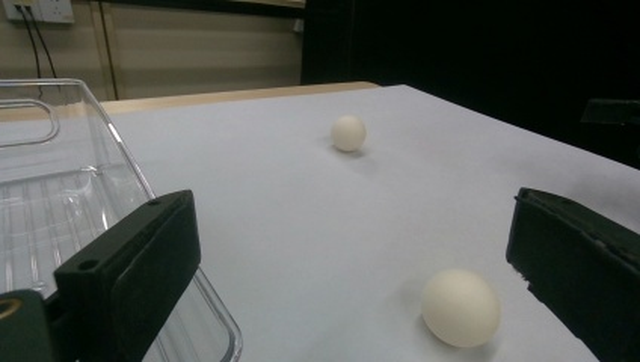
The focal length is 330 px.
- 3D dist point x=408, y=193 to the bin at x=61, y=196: 0.28 meters
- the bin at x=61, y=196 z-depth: 0.23 meters
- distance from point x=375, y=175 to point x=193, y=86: 1.39 meters
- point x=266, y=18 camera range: 1.56 meters
